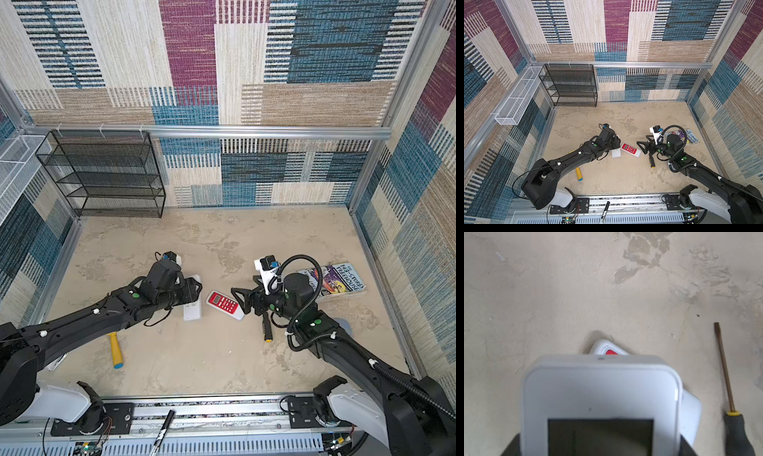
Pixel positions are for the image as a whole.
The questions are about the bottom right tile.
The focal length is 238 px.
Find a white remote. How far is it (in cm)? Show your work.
Pixel: (598, 397)
Opposite edges: (520, 435), (680, 435)
Size in pixels = 680 − 520 = 160 px
Actual size ≈ 5.4 cm
Depth = focal length × actual size ÷ size in pixels = 238 × 5.4 ÷ 160 = 8.0 cm
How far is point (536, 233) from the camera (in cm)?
20.8
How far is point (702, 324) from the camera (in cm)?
28.6
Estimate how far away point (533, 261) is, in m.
0.20
